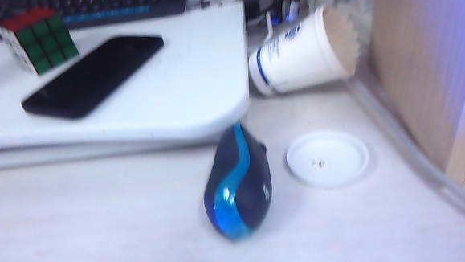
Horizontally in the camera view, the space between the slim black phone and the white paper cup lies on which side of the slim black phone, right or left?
right
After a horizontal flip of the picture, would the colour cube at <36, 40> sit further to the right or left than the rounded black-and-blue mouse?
right
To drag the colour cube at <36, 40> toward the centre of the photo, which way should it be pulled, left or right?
right
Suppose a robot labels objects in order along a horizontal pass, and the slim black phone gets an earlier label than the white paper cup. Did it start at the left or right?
left
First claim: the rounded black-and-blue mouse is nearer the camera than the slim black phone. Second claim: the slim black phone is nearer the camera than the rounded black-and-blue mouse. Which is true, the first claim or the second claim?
the first claim
